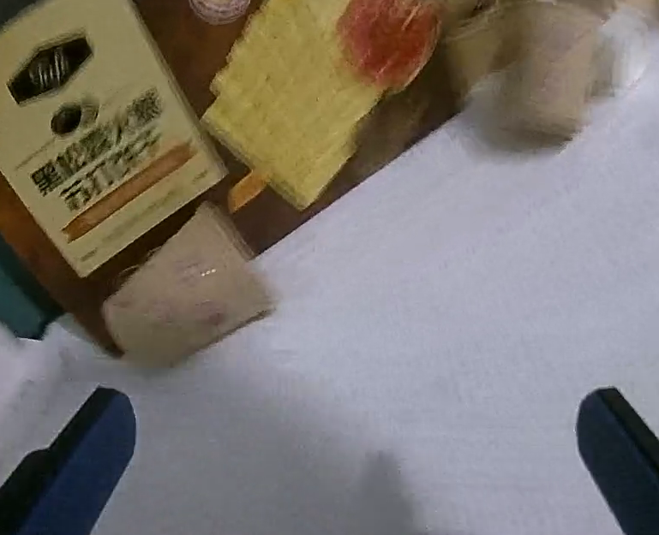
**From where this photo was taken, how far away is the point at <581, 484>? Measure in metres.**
0.182 m

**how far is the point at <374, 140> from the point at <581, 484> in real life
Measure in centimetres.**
27.2 cm

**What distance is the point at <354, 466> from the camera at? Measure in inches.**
9.0 in

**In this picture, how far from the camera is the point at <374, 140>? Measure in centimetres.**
37.4 cm

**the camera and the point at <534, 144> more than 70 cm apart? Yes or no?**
no

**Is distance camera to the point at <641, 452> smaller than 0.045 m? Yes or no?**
no

